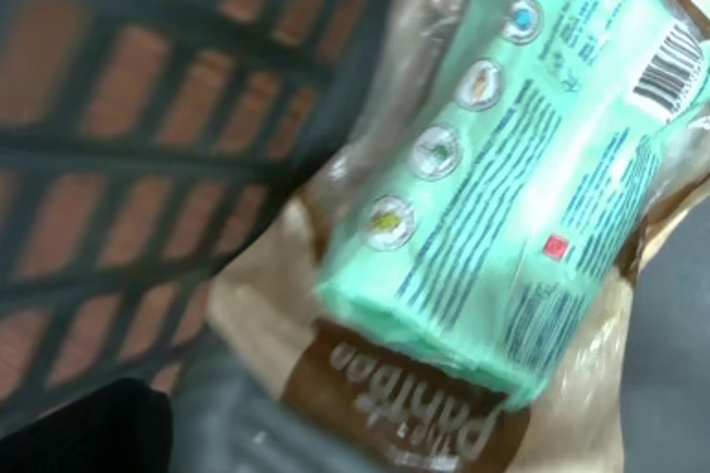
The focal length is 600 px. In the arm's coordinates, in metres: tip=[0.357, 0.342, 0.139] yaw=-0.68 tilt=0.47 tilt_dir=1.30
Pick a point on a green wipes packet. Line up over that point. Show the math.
Green wipes packet: pixel (482, 230)
Going straight down, the gripper lands at: (482, 337)
Offset right in the picture: about 0.000 m
Offset up in the picture: about 0.026 m
Picture right, in the arm's axes = (cos(yaw), sin(yaw)) = (cos(-0.68), sin(-0.68)) = (0.778, -0.629)
Picture up, in the arm's axes = (-sin(yaw), cos(yaw)) = (0.629, 0.778)
Move = offset right * picture right + offset up * picture up = 0.000 * (0.778, -0.629) + 0.026 * (0.629, 0.778) = (0.016, 0.020) m
Goal = tip + move = (0.357, 0.342) + (0.016, 0.020) = (0.373, 0.362) m
Distance to move = sqrt(0.016^2 + 0.020^2) = 0.026 m
Already lined up (within 0.02 m)? 0.026 >= 0.02, so no
